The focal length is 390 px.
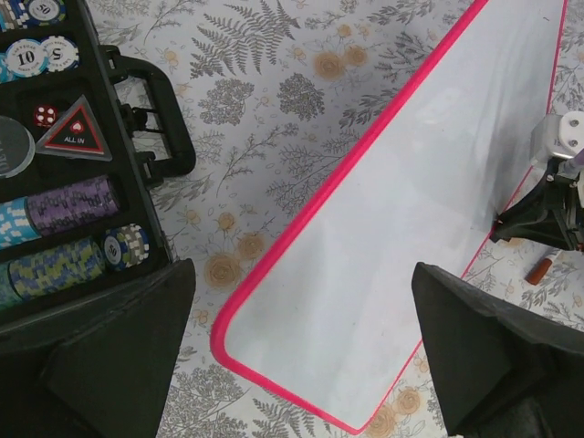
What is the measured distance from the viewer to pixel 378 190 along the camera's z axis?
0.234 m

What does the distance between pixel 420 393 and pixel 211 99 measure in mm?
418

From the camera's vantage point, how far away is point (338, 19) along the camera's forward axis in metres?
0.515

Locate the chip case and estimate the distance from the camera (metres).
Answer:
[19, 182], 0.367 metres

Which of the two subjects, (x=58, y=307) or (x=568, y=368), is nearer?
(x=568, y=368)

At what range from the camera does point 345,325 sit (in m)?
0.267

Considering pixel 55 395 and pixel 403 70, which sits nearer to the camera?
pixel 55 395

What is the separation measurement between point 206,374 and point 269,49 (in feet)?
1.269

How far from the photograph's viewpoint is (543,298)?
1.589ft

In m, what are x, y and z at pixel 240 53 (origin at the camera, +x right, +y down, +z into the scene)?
(-0.063, -0.203, 0.484)

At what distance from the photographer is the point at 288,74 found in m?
0.489

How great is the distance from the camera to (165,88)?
44.4cm

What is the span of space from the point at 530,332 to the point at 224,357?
0.142 metres

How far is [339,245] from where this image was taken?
22.5 cm

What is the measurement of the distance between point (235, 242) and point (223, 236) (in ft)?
0.050

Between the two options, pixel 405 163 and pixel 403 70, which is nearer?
pixel 405 163

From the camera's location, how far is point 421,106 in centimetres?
23.5

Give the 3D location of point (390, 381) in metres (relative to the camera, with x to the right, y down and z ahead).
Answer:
(0.101, 0.167, 0.395)
